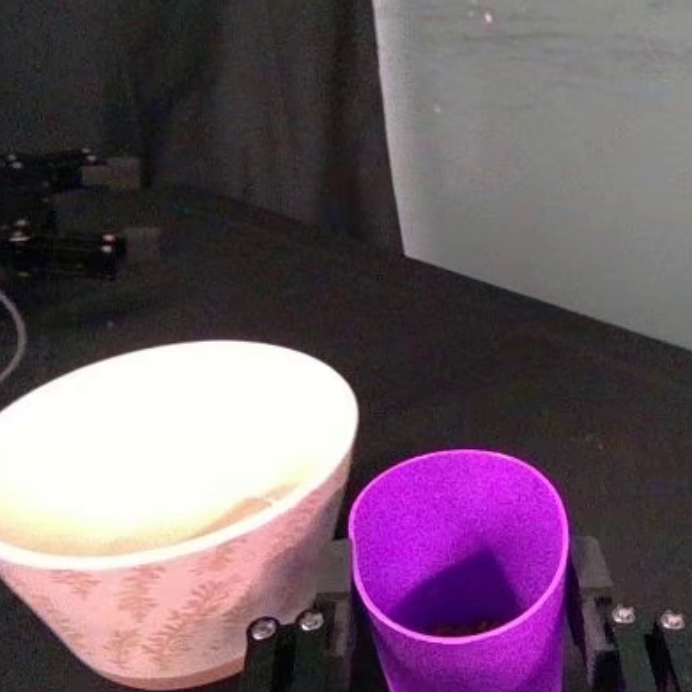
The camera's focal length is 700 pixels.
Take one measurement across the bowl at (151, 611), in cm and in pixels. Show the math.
True span ≈ 12.8 cm
Edges: (39, 618), (308, 357)
Span in pixels = √((308 − 39)² + (618 − 357)²) = 375 px
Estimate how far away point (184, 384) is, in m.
0.30
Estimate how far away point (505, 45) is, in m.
0.82
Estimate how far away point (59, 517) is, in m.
0.26
